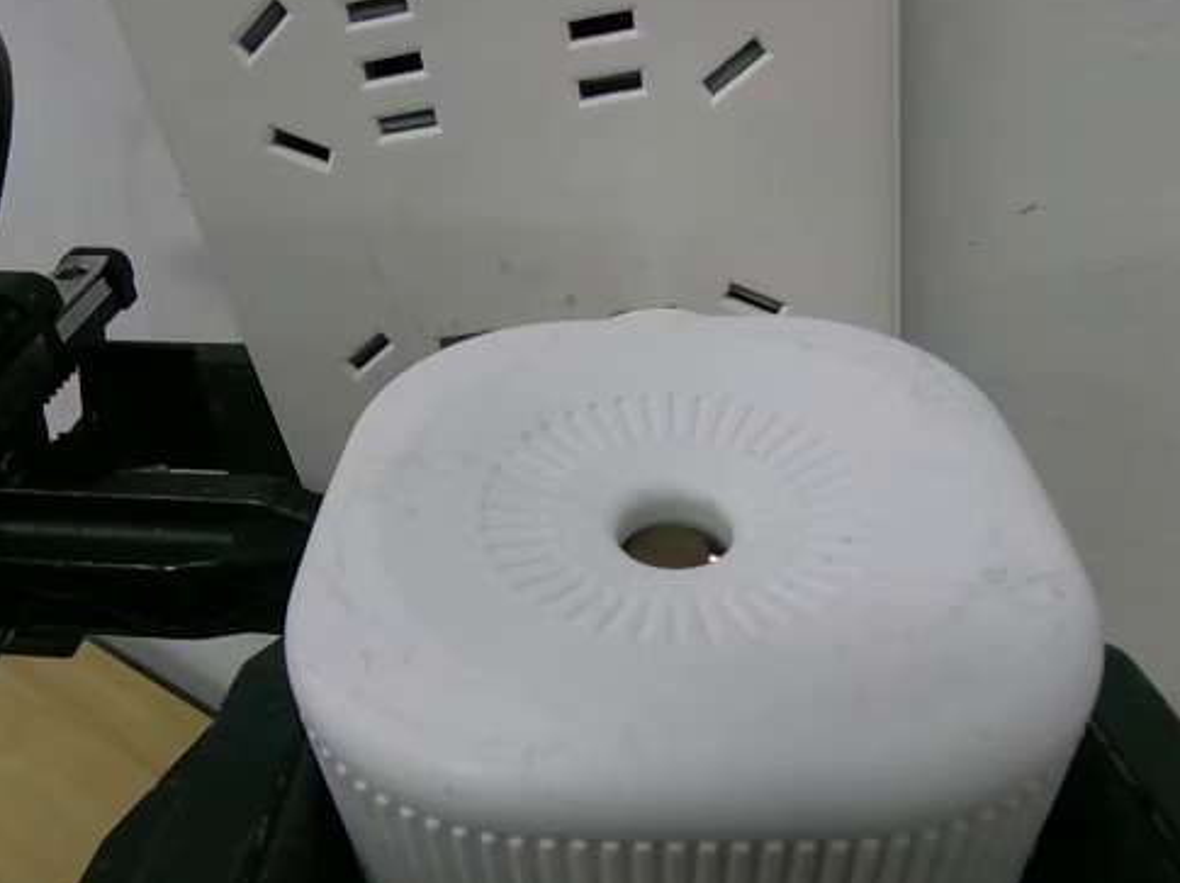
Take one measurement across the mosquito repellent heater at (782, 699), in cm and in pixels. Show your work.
Actual span ≈ 5.1 cm
Edge pixels: (298, 699), (1091, 699)
Span in pixels = 1091 - 298 = 793 px
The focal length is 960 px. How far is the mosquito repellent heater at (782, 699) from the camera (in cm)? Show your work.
Depth = focal length · actual span / span in pixels = 960 · 5.1 / 793 = 6.2 cm
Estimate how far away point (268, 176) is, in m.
0.106
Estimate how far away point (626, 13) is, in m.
0.095
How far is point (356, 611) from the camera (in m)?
0.065
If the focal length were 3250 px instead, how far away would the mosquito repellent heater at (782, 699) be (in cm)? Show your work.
Depth = focal length · actual span / span in pixels = 3250 · 5.1 / 793 = 20.9 cm
